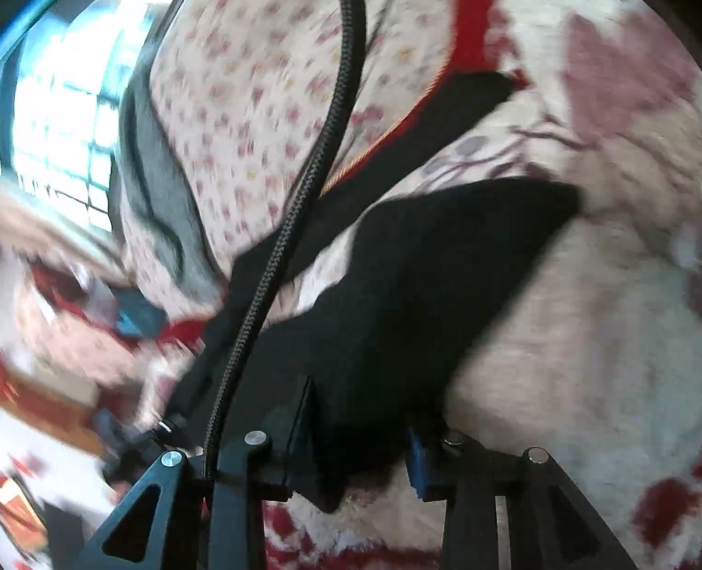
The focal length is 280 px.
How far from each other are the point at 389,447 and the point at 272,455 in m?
0.060

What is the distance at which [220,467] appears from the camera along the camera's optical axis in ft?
0.196

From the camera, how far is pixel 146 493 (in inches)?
1.75

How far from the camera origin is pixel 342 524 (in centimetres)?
10.9

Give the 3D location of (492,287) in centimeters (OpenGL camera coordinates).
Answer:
(5.9, 0.0, -10.9)

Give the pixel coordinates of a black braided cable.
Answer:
[300, 192]

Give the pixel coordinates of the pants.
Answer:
(430, 270)

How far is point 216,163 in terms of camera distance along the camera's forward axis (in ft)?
1.648

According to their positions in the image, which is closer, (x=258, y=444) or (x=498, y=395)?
(x=258, y=444)

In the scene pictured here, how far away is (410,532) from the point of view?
3.23 inches

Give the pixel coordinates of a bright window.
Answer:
(56,137)

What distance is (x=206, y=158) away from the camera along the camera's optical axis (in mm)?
506

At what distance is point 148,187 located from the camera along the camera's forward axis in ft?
1.896

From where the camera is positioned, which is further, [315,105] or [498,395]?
[315,105]

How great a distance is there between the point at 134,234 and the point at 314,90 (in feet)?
2.593

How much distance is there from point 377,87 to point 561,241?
33.7cm

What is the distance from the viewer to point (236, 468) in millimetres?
60

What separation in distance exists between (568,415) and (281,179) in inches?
19.02

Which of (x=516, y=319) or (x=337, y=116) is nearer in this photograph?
(x=337, y=116)

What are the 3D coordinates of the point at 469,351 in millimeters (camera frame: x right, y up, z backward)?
(49, -27, -109)
